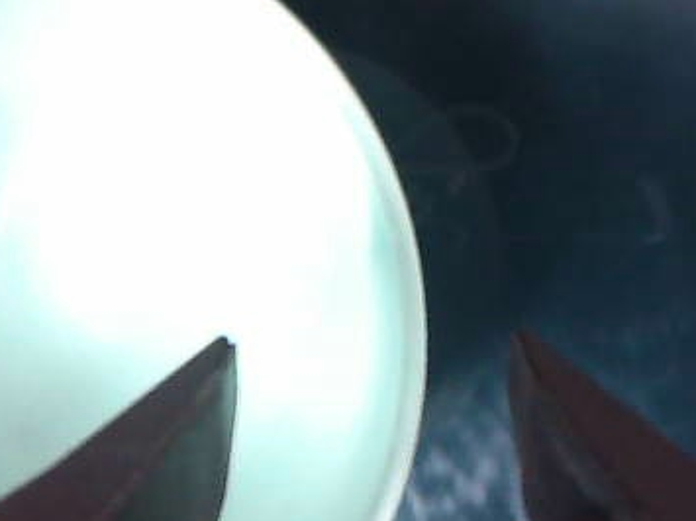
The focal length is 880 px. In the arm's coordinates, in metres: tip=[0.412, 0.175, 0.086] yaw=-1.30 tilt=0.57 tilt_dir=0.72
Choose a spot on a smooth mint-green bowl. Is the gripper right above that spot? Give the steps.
Smooth mint-green bowl: pixel (42, 153)
Where the gripper would land: (387, 359)
Offset right in the picture ~ -0.079 m
Offset up in the picture ~ 0.036 m
Picture right, in the arm's axes = (cos(yaw), sin(yaw)) = (cos(-1.30), sin(-1.30)) = (0.267, -0.964)
Picture up, in the arm's axes = (-sin(yaw), cos(yaw)) = (0.964, 0.267)
Move = offset right * picture right + offset up * picture up = -0.079 * (0.267, -0.964) + 0.036 * (0.964, 0.267) = (0.014, 0.086) m
Target = tip + move = (0.412, 0.175) + (0.014, 0.086) = (0.426, 0.261) m
Length of the move = sqrt(0.014**2 + 0.086**2) = 0.087 m
Lined up (within 0.02 m)? 0.087 >= 0.02, so no
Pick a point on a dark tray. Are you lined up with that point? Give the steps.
Dark tray: pixel (669, 81)
Where the gripper would land: (387, 359)
Offset right in the picture ~ 0.043 m
Offset up in the picture ~ 0.048 m
Picture right, in the arm's axes = (cos(yaw), sin(yaw)) = (cos(-1.30), sin(-1.30)) = (0.267, -0.964)
Picture up, in the arm's axes = (-sin(yaw), cos(yaw)) = (0.964, 0.267)
Move = offset right * picture right + offset up * picture up = 0.043 * (0.267, -0.964) + 0.048 * (0.964, 0.267) = (0.058, -0.029) m
Target = tip + move = (0.412, 0.175) + (0.058, -0.029) = (0.470, 0.146) m
Length of the move = sqrt(0.058**2 + (-0.029)**2) = 0.065 m
Lined up (within 0.02 m)? 0.065 >= 0.02, so no
